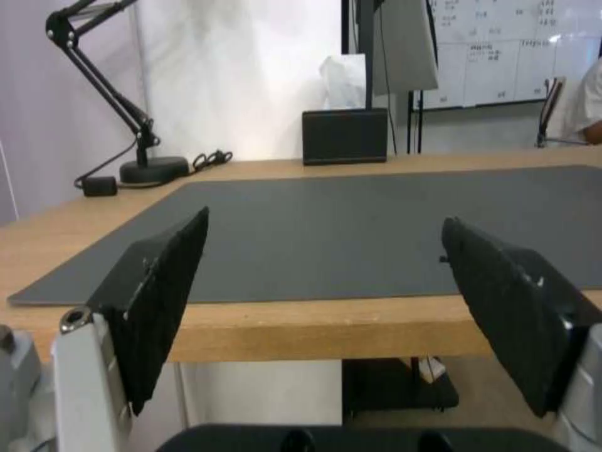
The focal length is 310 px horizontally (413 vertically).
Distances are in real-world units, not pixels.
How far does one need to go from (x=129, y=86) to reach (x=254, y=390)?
0.794 meters

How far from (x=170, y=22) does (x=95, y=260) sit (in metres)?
0.659

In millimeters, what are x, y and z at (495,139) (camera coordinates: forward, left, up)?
(2860, -1844, 629)

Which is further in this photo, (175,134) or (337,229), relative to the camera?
(175,134)

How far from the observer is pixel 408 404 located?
1.110 metres

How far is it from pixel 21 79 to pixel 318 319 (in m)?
0.999

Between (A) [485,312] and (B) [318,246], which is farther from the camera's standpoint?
(B) [318,246]

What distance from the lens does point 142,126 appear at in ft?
2.175

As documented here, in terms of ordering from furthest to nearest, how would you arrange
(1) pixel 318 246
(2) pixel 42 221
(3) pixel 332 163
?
(3) pixel 332 163, (2) pixel 42 221, (1) pixel 318 246

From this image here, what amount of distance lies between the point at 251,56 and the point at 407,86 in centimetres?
138.9

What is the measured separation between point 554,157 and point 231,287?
752mm

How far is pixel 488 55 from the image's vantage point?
8.643 feet

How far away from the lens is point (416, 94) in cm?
254.1

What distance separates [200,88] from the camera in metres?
0.822

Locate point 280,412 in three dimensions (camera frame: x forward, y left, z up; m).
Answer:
(1.059, 0.069, -0.479)

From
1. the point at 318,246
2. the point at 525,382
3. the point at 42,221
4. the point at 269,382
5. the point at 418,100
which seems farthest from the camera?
the point at 418,100

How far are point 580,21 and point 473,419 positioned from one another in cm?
289.0

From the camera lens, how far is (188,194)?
0.533 metres

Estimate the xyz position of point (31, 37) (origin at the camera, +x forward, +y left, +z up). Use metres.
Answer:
(0.769, 0.684, 0.364)

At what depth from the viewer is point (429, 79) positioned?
69.32 inches

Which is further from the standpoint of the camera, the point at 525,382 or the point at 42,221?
the point at 42,221

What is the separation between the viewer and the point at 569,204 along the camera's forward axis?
38.4 centimetres

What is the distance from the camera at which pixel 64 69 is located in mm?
786
